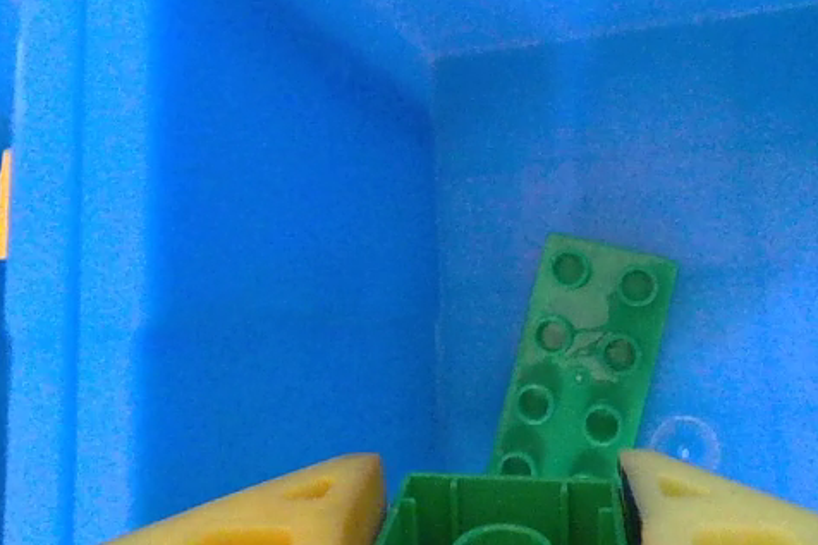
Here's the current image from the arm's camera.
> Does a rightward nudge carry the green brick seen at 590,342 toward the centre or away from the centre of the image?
away from the centre
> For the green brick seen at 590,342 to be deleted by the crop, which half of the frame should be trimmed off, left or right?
right
